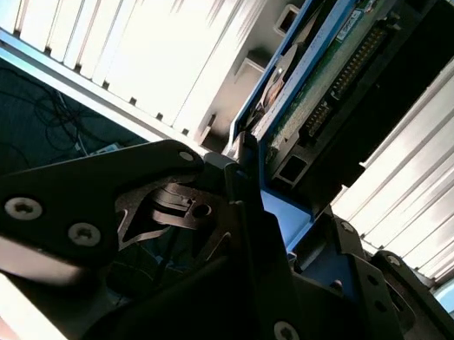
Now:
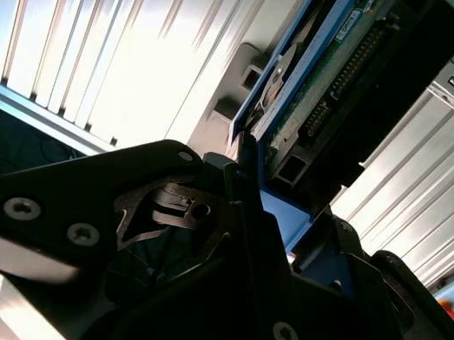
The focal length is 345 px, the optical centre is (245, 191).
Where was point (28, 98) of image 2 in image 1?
[42, 52]
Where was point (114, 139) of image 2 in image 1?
[133, 99]
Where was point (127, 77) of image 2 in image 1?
[149, 27]
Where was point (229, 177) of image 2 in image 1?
on the gripper
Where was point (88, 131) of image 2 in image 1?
[105, 89]
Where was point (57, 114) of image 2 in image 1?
[73, 69]
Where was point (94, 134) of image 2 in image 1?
[112, 93]
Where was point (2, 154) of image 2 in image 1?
[7, 142]
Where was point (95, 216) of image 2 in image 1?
on the gripper
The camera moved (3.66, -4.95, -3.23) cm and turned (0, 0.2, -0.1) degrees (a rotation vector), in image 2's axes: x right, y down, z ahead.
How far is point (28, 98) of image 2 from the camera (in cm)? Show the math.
Match in image 1: (42, 52)
Lens distortion: small
With the camera's turn undone = (42, 52) rotated by (0, -0.2, 0.1) degrees = (41, 51)
Disparity in y = 51 − 98 = -47 px
Pixels from centre = 51 − 191 = -140 px
Depth = (focal length × move down − pixels from centre × move ahead) / disparity = (345 × (-4.95) − (-140) × (-3.23)) / (-47) = (-1707.75 − 452.2) / (-47) = -2159.95 / (-47) = 46.0 cm
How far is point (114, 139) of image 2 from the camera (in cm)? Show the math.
Match in image 1: (133, 99)
Lens distortion: small
With the camera's turn undone = (133, 99) rotated by (0, -0.2, 0.1) degrees = (132, 99)
Disparity in y = 99 − 139 = -40 px
Pixels from centre = 99 − 191 = -92 px
Depth = (focal length × move down − pixels from centre × move ahead) / disparity = (345 × (-4.95) − (-92) × (-3.23)) / (-40) = (-1707.75 − 297.16) / (-40) = -2004.91 / (-40) = 50.1 cm
